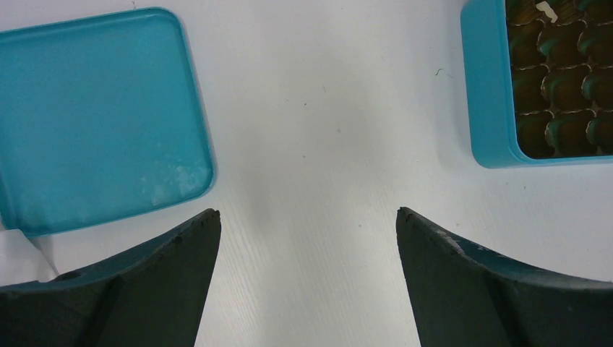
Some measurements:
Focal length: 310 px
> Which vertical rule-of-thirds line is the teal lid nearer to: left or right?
left
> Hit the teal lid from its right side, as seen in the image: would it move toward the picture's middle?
no
